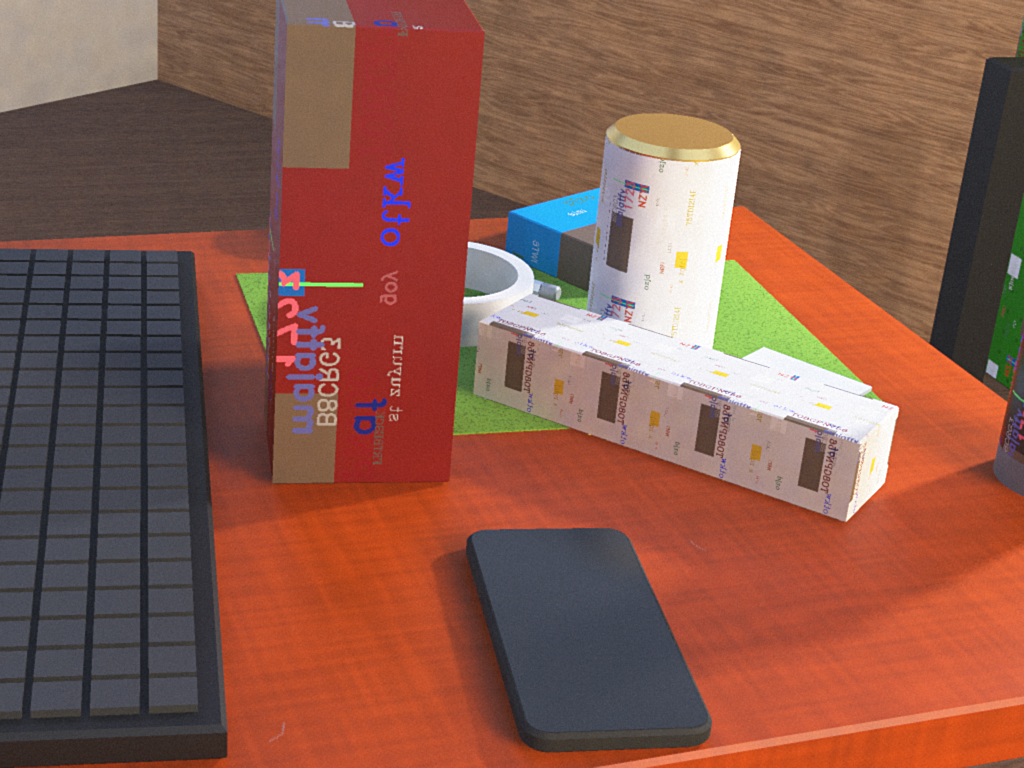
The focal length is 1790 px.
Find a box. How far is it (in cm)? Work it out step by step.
Pixel: (687, 404)
Opposite edges: (478, 342), (886, 468)
Size in the image = sqrt((886 - 478)**2 + (468 - 342)**2) = 427 px
Actual size ~ 19.9 cm
Distance from the camera = focal length * actual size / size in the image = 1790 * 19.9 / 427 = 83.4 cm
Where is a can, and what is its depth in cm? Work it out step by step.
Pixel: (663, 224)
Opposite edges: (646, 328), (676, 115)
Size in the image = sqrt((676 - 646)**2 + (328 - 115)**2) = 215 px
Actual size ~ 10.7 cm
Distance from the camera = focal length * actual size / size in the image = 1790 * 10.7 / 215 = 89.1 cm
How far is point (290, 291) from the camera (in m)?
0.73
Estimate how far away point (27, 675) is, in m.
0.61
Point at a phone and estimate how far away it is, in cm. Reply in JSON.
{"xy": [583, 642], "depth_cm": 66.7}
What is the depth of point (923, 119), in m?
3.24
